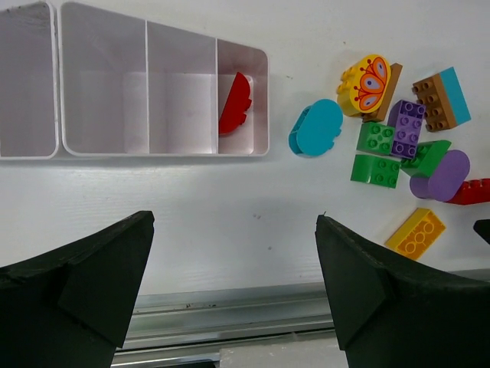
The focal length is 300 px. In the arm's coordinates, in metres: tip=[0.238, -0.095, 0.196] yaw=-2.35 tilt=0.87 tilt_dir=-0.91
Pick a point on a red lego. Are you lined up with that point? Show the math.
Red lego: at (233, 116)
Where the gripper would land, going straight down: (214, 197)
Gap right in the picture ≈ 0.017 m
Gap up in the picture ≈ 0.081 m
Picture right, in the arm's axes = (cos(yaw), sin(yaw)) = (cos(-2.35), sin(-2.35)) = (-0.703, -0.711)
Picture up, in the arm's axes = (-sin(yaw), cos(yaw)) = (0.711, -0.703)
Move = gap right × picture right + gap up × picture up = 0.017 × (-0.703, -0.711) + 0.081 × (0.711, -0.703) = (0.046, -0.069) m
Goal = tip + move = (0.238, -0.095) + (0.046, -0.069) = (0.284, -0.164) m
Length of the move = √(0.046² + (-0.069)²) = 0.083 m
Lined up (within 0.02 m)? 0.083 ≥ 0.02, so no
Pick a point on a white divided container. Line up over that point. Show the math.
White divided container: at (27, 24)
Where the gripper would land, going straight down: (214, 197)
Gap right in the picture ≈ -0.134 m
Gap up in the picture ≈ 0.124 m
Picture right, in the arm's axes = (cos(yaw), sin(yaw)) = (cos(-2.35), sin(-2.35)) = (-0.703, -0.711)
Picture up, in the arm's axes = (-sin(yaw), cos(yaw)) = (0.711, -0.703)
Move = gap right × picture right + gap up × picture up = -0.134 × (-0.703, -0.711) + 0.124 × (0.711, -0.703) = (0.182, 0.008) m
Goal = tip + move = (0.238, -0.095) + (0.182, 0.008) = (0.420, -0.087) m
Length of the move = √(0.182² + 0.008²) = 0.182 m
Lined up already (within 0.02 m)? 0.182 ≥ 0.02, so no
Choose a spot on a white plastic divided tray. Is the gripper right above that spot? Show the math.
White plastic divided tray: at (169, 113)
Where the gripper would land, going straight down: (214, 197)
Gap right in the picture ≈ -0.049 m
Gap up in the picture ≈ 0.089 m
Picture right, in the arm's axes = (cos(yaw), sin(yaw)) = (cos(-2.35), sin(-2.35)) = (-0.703, -0.711)
Picture up, in the arm's axes = (-sin(yaw), cos(yaw)) = (0.711, -0.703)
Move = gap right × picture right + gap up × picture up = -0.049 × (-0.703, -0.711) + 0.089 × (0.711, -0.703) = (0.098, -0.028) m
Goal = tip + move = (0.238, -0.095) + (0.098, -0.028) = (0.336, -0.123) m
Length of the move = √(0.098² + (-0.028)²) = 0.102 m
Lined up (within 0.02 m)? 0.102 ≥ 0.02, so no
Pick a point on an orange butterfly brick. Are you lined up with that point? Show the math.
Orange butterfly brick: at (361, 91)
Where the gripper would land, going straight down: (214, 197)
Gap right in the picture ≈ 0.153 m
Gap up in the picture ≈ 0.114 m
Picture right, in the arm's axes = (cos(yaw), sin(yaw)) = (cos(-2.35), sin(-2.35)) = (-0.703, -0.711)
Picture up, in the arm's axes = (-sin(yaw), cos(yaw)) = (0.711, -0.703)
Move = gap right × picture right + gap up × picture up = 0.153 × (-0.703, -0.711) + 0.114 × (0.711, -0.703) = (-0.027, -0.189) m
Goal = tip + move = (0.238, -0.095) + (-0.027, -0.189) = (0.211, -0.284) m
Length of the move = √((-0.027)² + (-0.189)²) = 0.191 m
Lined up (within 0.02 m)? 0.191 ≥ 0.02, so no
